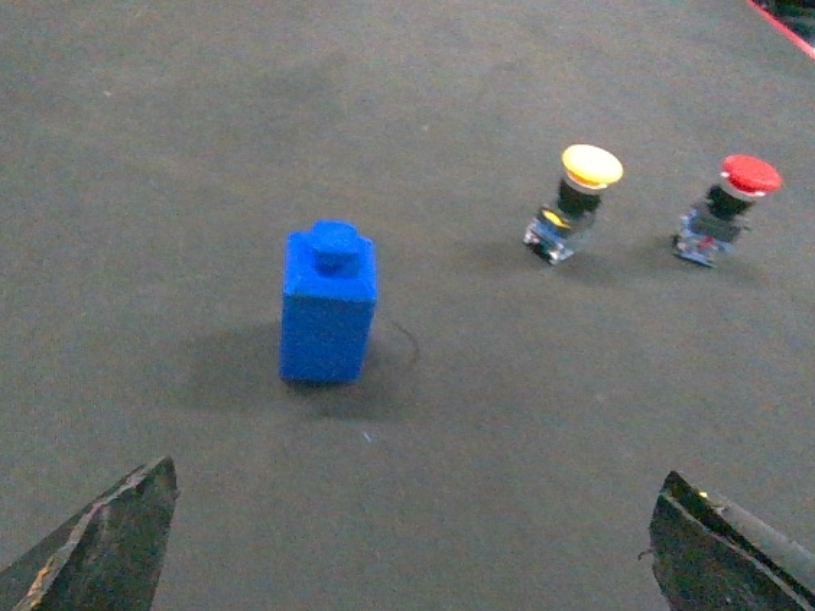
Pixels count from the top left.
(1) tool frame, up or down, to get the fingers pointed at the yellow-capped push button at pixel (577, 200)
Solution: down
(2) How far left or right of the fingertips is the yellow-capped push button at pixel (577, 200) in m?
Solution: 0.140 m right
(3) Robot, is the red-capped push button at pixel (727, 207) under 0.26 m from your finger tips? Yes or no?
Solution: no
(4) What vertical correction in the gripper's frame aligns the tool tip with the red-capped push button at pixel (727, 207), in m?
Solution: 0.052 m down
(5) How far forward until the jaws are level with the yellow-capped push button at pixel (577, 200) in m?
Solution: 0.328 m
